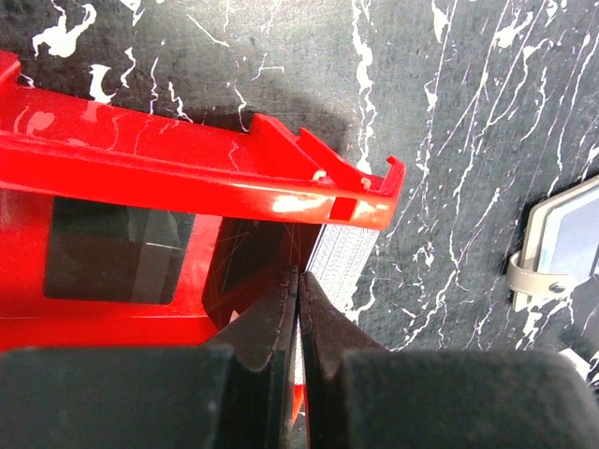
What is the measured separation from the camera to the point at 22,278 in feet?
0.533

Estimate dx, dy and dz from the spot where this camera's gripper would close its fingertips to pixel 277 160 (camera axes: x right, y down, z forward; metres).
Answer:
(-0.006, -0.040, -0.017)

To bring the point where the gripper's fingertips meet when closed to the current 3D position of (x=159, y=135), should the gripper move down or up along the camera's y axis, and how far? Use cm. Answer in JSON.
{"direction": "up", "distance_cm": 4.8}

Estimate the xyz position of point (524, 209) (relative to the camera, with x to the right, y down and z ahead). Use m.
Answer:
(0.149, -0.010, 0.265)

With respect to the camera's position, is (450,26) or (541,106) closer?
(450,26)

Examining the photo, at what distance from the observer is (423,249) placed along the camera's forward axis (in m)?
0.249

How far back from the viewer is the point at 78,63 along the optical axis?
0.136m

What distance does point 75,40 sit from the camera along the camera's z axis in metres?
0.133

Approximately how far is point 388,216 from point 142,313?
13.2cm

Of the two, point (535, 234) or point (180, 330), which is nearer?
point (180, 330)

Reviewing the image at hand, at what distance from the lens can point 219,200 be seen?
9.2 centimetres

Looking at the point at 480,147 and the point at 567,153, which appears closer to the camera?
the point at 480,147

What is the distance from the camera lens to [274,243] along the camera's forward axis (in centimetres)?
15.2

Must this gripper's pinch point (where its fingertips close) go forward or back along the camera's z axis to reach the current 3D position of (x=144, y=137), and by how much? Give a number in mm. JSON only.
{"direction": "back", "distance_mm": 25}

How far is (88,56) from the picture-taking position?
137 millimetres

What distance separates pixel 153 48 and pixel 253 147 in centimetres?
4.8

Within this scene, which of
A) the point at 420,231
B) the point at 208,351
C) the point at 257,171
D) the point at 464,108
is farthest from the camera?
the point at 420,231

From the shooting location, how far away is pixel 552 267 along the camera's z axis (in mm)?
289

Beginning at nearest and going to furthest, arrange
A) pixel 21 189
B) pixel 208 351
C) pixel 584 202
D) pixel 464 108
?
pixel 208 351
pixel 21 189
pixel 464 108
pixel 584 202

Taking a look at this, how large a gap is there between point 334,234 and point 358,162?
0.078 m

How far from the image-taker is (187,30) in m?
0.143

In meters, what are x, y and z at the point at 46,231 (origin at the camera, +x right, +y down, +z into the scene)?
(-0.098, 0.003, 0.157)

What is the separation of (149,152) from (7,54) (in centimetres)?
5.3

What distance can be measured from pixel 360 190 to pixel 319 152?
2.9cm

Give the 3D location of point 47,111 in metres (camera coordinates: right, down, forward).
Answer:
(-0.073, -0.032, 0.116)

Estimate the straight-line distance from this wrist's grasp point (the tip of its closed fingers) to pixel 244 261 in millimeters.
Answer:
32

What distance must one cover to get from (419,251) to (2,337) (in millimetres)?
214
